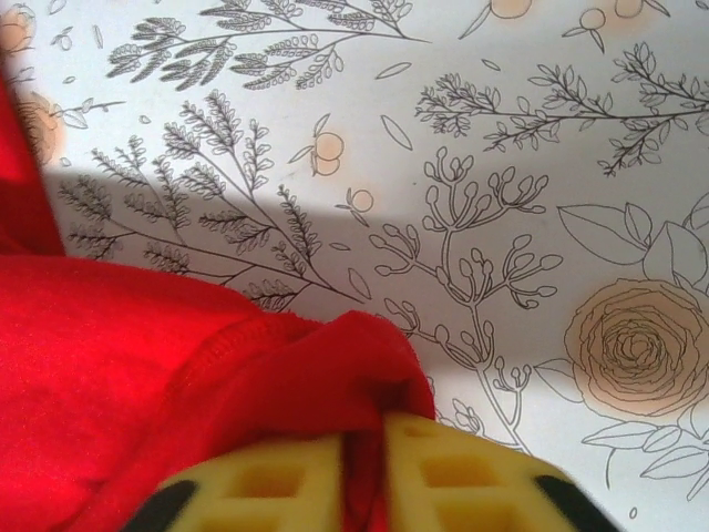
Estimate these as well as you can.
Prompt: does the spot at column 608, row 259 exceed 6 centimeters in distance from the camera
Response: yes

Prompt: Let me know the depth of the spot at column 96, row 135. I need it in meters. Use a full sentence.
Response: From where the picture was taken, the spot at column 96, row 135 is about 0.156 meters away.

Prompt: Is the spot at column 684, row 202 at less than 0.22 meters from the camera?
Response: yes

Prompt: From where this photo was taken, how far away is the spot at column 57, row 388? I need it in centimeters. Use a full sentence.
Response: The distance between the lens and the spot at column 57, row 388 is 11.3 centimeters.

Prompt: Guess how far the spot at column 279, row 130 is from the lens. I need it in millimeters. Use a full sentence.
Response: The distance between the lens and the spot at column 279, row 130 is 139 millimeters.

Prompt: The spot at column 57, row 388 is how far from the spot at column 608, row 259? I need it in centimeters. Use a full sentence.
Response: The vector from the spot at column 608, row 259 to the spot at column 57, row 388 has a length of 15.3 centimeters.

